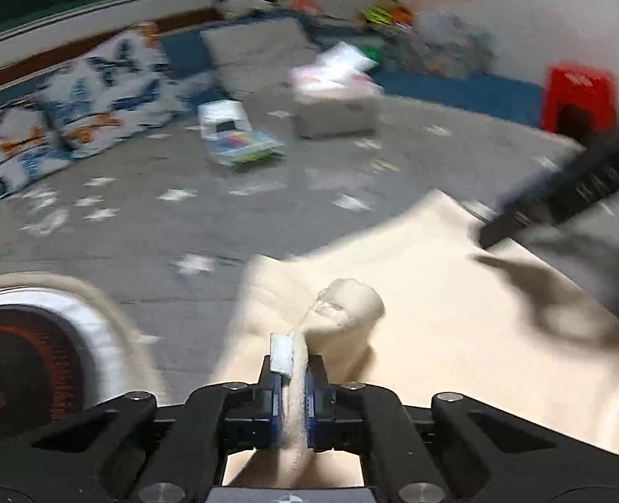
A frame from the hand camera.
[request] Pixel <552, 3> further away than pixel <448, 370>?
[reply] yep
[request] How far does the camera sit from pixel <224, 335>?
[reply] approximately 0.23 m
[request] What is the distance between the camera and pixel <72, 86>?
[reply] approximately 1.61 m
